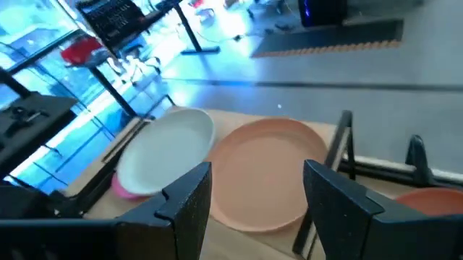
- Robot, is the tan plate seen at [257, 157] under 21 inches from your finger tips? Write 1 for yes and 0 for no.
- 1
